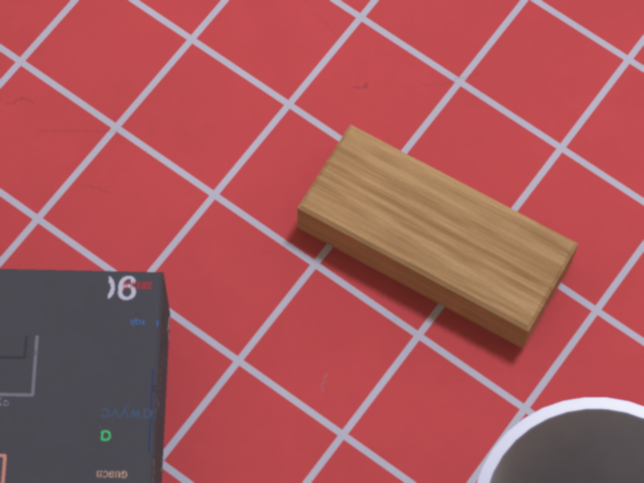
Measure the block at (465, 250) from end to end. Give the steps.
True span ≈ 8.3 cm
Edge pixels: (320, 172), (552, 297)
Span in pixels = √((552 - 320)² + (297 - 172)²) = 264 px
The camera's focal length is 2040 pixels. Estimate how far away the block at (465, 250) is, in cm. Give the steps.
Depth = focal length · true span / span in pixels = 2040 · 8.3 / 264 = 64.1 cm
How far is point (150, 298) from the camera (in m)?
0.613
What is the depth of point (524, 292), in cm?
63.5
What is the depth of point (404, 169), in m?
0.651
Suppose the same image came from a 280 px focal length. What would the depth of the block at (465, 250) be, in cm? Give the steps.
Depth = focal length · true span / span in pixels = 280 · 8.3 / 264 = 8.8 cm
